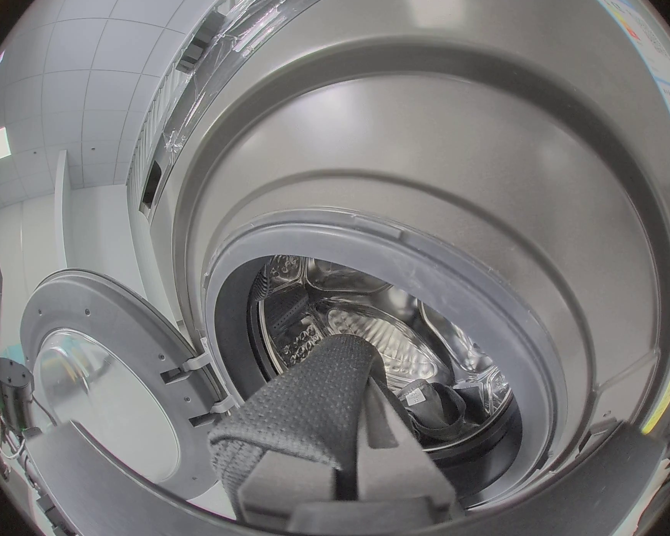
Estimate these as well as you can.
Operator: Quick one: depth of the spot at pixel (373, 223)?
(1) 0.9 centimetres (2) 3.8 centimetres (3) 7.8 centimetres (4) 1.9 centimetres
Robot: 3
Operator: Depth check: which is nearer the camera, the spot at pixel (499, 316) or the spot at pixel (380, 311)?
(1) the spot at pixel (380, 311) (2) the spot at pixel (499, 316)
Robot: 2
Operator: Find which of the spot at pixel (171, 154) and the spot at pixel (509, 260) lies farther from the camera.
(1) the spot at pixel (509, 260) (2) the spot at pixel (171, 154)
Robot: 2
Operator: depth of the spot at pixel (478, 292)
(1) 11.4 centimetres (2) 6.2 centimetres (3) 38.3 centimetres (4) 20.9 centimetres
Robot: 2
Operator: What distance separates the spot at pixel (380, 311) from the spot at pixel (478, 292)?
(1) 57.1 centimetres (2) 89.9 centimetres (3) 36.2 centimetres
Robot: 3
